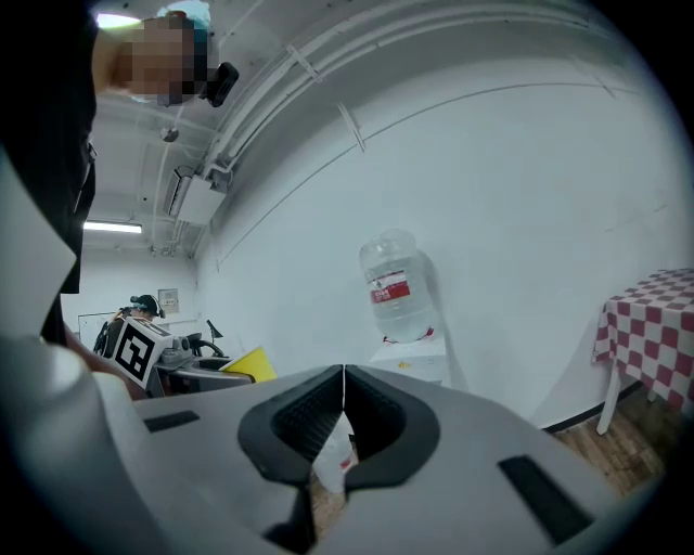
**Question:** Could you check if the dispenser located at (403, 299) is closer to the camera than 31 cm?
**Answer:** no

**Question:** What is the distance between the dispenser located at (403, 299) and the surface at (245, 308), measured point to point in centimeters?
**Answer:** About 155.3 cm apart.

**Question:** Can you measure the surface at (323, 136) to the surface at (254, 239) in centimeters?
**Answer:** It's about 108.4 cm.

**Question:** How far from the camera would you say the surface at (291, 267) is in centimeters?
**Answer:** Looks like 115.5 cm.

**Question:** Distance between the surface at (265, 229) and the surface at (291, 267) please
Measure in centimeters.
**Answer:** Roughly 51.1 cm in a straight line.

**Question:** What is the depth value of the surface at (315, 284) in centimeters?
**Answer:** 104.6 cm, roughly.

